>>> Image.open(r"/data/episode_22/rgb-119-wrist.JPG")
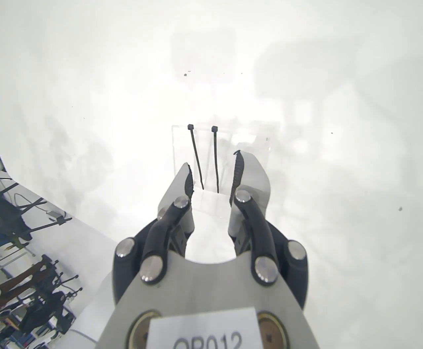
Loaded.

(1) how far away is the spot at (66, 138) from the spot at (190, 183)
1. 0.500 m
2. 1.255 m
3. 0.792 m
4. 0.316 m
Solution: 4
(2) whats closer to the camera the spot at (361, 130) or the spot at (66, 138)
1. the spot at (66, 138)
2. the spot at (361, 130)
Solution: 2
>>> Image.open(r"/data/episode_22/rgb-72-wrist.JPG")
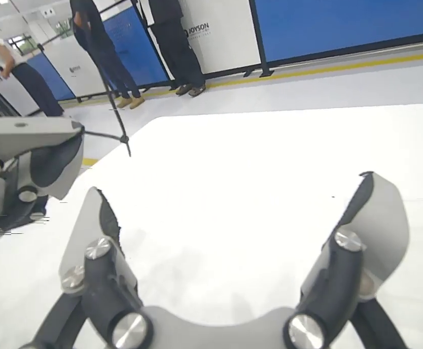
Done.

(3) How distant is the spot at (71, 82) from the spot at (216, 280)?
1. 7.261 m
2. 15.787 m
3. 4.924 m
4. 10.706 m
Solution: 3
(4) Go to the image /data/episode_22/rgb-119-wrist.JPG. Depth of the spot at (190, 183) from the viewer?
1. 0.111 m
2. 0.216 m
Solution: 1
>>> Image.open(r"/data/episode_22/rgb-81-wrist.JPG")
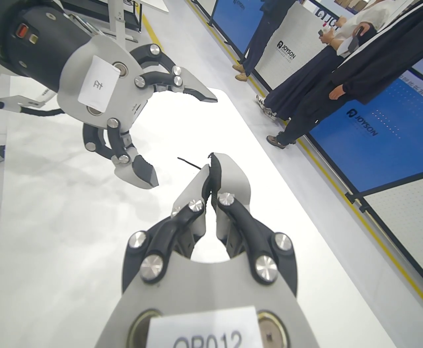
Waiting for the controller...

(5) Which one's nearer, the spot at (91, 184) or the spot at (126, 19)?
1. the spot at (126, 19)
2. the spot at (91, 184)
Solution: 2
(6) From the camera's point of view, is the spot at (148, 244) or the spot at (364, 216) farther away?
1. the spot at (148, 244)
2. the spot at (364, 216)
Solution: 2
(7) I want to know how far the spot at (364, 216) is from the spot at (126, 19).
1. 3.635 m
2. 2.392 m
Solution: 1
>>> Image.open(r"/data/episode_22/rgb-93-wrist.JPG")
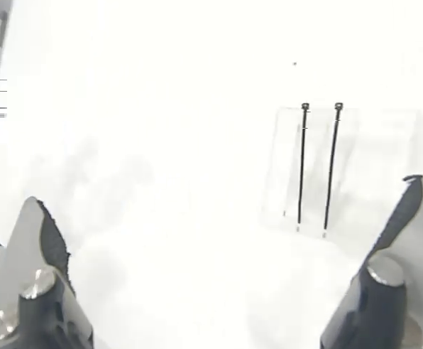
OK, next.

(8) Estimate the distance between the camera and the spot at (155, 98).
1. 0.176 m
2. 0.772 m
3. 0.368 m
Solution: 3
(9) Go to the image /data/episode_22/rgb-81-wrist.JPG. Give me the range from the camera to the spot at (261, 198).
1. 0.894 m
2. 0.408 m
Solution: 2
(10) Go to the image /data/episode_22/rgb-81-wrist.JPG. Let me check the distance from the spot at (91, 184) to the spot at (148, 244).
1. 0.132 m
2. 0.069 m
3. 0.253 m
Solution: 3
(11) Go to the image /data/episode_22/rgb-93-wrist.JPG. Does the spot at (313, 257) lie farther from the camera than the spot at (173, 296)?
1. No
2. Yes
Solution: 1
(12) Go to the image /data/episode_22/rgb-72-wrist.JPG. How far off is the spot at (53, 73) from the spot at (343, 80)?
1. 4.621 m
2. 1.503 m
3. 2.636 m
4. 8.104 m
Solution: 1
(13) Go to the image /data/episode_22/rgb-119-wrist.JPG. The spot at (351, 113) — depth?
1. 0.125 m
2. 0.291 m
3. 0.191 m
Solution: 1
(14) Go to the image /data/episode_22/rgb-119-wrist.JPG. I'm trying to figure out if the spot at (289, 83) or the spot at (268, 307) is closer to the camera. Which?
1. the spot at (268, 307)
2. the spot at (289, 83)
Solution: 1
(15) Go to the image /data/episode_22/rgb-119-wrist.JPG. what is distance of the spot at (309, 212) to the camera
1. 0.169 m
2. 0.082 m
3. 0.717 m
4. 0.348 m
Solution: 1
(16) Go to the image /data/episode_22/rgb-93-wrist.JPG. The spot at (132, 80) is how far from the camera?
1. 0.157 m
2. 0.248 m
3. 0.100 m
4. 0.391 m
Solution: 4
